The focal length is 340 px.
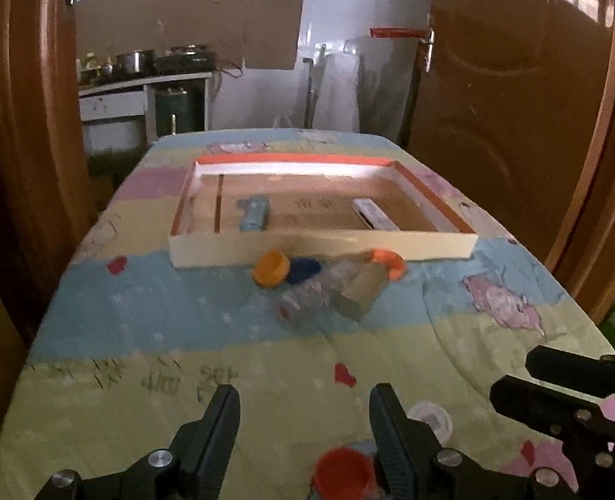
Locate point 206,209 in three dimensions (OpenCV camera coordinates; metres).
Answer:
(-0.113, -0.047, 0.372)

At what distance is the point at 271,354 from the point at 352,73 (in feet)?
5.08

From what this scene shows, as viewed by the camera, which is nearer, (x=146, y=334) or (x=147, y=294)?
(x=146, y=334)

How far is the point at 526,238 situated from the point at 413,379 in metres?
0.65

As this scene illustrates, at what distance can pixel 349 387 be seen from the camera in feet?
0.65

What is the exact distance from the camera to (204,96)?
5.434ft

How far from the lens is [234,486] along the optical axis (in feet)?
0.45

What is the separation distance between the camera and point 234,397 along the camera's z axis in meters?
0.10

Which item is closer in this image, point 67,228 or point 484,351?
point 484,351

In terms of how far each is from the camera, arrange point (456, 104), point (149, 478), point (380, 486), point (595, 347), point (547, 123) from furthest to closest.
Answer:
point (456, 104), point (547, 123), point (595, 347), point (380, 486), point (149, 478)

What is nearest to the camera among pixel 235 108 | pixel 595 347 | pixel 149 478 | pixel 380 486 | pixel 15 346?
pixel 149 478

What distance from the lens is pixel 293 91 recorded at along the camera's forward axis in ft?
6.82

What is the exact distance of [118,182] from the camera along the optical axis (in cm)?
177.9

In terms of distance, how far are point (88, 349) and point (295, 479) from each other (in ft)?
0.53

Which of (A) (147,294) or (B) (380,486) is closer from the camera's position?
(B) (380,486)

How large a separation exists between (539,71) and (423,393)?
78.3 centimetres

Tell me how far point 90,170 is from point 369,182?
1926 millimetres

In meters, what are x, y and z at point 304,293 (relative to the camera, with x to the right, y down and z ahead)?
(-0.002, 0.031, 0.243)

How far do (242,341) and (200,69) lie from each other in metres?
1.69

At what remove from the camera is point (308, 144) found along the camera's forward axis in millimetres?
659

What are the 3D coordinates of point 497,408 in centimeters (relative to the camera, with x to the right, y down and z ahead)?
(8.6, 6.8, 12.4)

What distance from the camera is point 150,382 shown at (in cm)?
18.1

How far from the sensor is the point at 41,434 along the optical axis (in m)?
0.13
